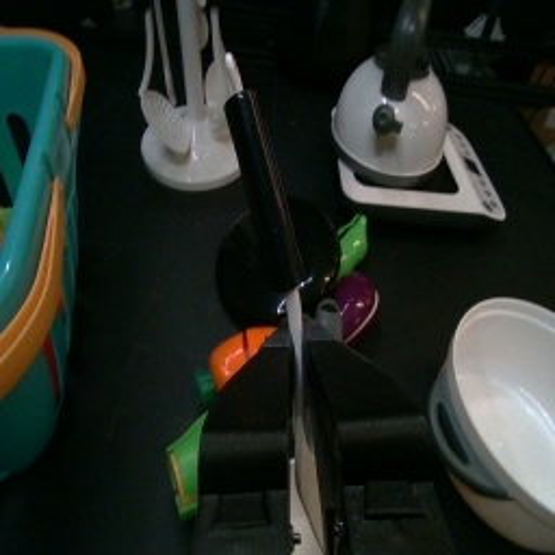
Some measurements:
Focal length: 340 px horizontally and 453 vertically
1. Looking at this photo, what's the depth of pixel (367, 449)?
7.0 centimeters
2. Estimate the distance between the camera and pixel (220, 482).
7.0 centimeters
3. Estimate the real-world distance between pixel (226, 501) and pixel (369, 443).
3.1 centimeters
